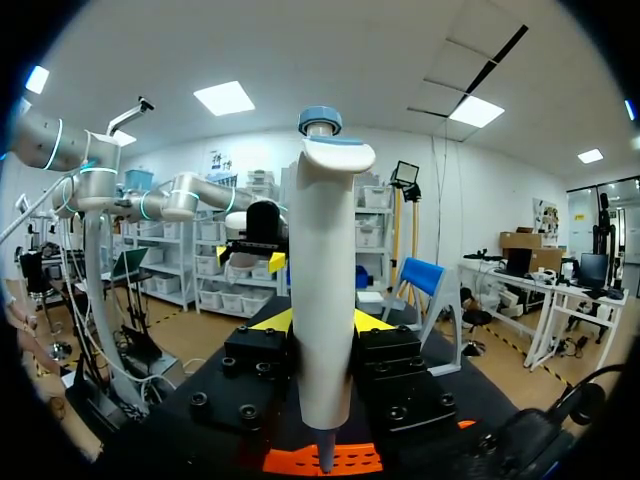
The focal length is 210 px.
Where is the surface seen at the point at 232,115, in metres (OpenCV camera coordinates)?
(-1.254, -1.618, 2.347)

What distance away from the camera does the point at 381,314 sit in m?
0.83

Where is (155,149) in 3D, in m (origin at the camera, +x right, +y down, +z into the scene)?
(-3.317, -1.665, 2.892)

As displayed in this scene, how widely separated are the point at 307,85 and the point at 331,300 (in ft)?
7.87

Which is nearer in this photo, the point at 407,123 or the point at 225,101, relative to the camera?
the point at 225,101

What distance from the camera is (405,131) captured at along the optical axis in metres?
2.69

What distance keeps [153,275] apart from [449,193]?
468.9 cm

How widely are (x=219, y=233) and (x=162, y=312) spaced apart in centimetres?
138.6

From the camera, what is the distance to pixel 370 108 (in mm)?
2228

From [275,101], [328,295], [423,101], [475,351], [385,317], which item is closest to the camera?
[328,295]

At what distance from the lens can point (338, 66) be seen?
1519 mm

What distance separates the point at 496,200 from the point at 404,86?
2416mm

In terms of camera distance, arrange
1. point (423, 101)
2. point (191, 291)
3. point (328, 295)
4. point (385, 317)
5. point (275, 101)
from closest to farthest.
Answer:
point (328, 295) < point (385, 317) < point (423, 101) < point (275, 101) < point (191, 291)

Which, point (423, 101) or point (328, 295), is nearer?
point (328, 295)

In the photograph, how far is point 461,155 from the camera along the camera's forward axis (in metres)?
2.65

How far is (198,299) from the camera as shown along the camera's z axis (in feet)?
7.50

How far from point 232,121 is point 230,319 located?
267.5 cm

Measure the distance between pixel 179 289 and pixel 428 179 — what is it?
4.09 meters

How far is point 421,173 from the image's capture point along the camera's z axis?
266.9cm

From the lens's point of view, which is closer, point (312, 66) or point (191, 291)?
point (312, 66)

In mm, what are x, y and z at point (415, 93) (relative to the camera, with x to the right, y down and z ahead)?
(997, -1547, 1781)

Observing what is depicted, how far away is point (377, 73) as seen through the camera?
1561 millimetres

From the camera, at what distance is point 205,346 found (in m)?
1.56
